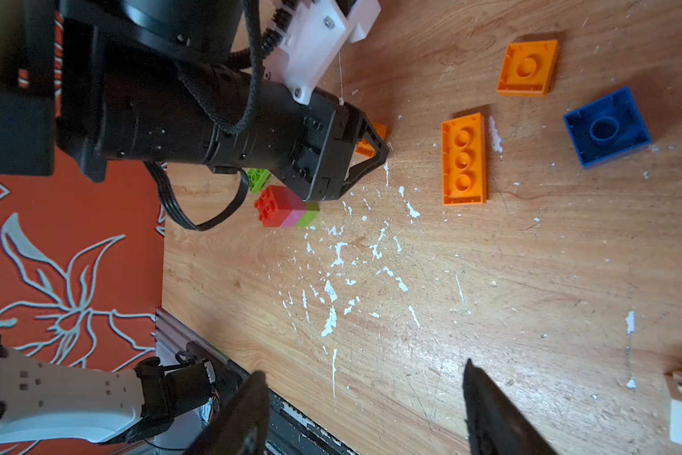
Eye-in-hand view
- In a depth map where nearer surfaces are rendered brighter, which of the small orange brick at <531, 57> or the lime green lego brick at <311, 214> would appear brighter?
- The small orange brick.
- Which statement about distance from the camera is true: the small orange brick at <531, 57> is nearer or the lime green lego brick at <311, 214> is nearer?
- The small orange brick is nearer.
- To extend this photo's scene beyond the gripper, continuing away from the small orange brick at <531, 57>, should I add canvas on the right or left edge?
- Left.
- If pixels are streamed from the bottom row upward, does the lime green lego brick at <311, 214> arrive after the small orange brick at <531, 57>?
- No.
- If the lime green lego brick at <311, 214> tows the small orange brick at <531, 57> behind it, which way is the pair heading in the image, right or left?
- Left.
